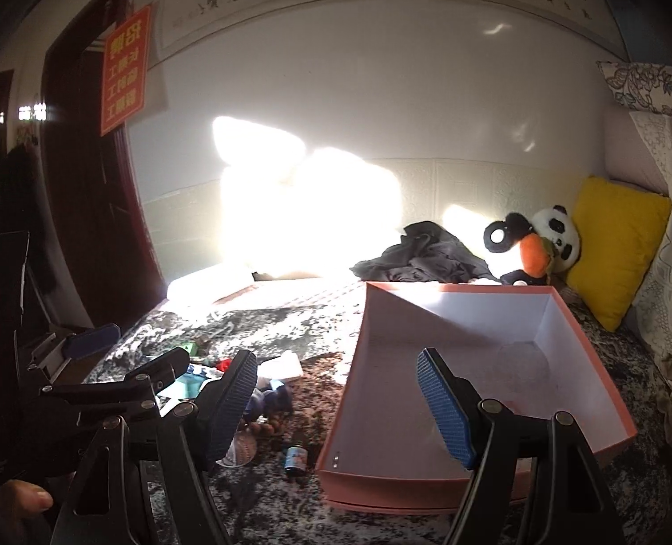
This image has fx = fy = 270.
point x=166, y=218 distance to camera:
0.829 meters
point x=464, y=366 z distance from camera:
0.393 meters
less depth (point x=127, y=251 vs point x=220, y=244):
point x=220, y=244
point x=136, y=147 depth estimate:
0.720 meters
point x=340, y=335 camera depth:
0.510 meters
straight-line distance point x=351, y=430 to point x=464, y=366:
0.214 meters
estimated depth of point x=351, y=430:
0.313 meters
